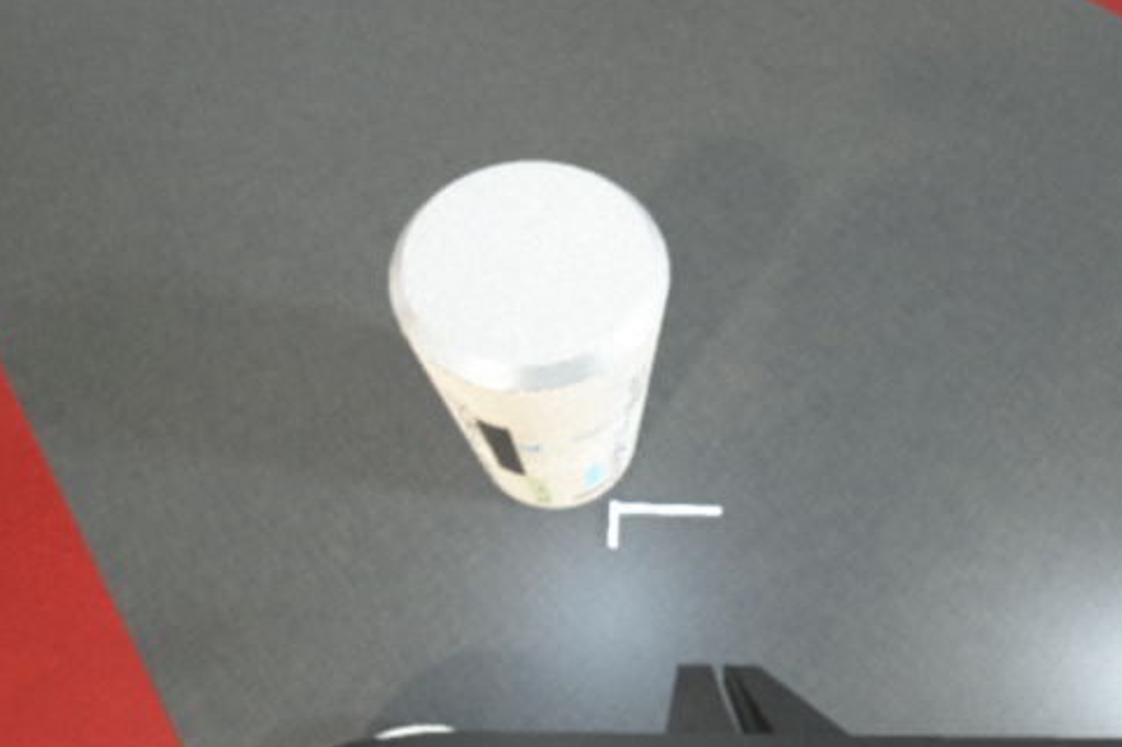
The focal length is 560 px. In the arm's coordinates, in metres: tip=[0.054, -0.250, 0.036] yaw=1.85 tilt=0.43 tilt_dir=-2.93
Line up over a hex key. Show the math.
Hex key: at (651, 512)
Spot straight below the gripper: (664, 660)
Error right in the picture ≈ -0.004 m
Error up in the picture ≈ 0.053 m
Picture right, in the arm's axes = (cos(yaw), sin(yaw)) = (cos(1.85), sin(1.85)) = (-0.276, 0.961)
Picture up, in the arm's axes = (-sin(yaw), cos(yaw)) = (-0.961, -0.276)
Move = error right × picture right + error up × picture up = -0.004 × (-0.276, 0.961) + 0.053 × (-0.961, -0.276) = (-0.050, -0.018) m
New position = tip + move = (0.054, -0.250) + (-0.050, -0.018) = (0.004, -0.268) m
Length of the move = √((-0.050)² + (-0.018)²) = 0.053 m
Lined up already (within 0.02 m)? 0.053 ≥ 0.02, so no
